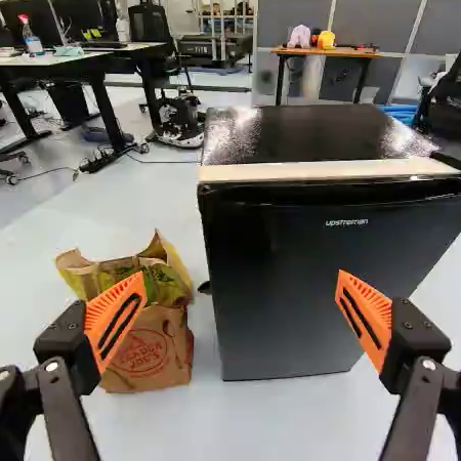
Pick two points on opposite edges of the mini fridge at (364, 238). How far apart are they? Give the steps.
Actual size: about 43.9 cm
Edge pixels: (206, 244), (456, 236)
Apparent size = sqrt((456 - 206)^2 + (244 - 236)^2) = 250 px
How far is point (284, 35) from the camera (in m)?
2.701
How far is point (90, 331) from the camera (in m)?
0.120
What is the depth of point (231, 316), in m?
0.558
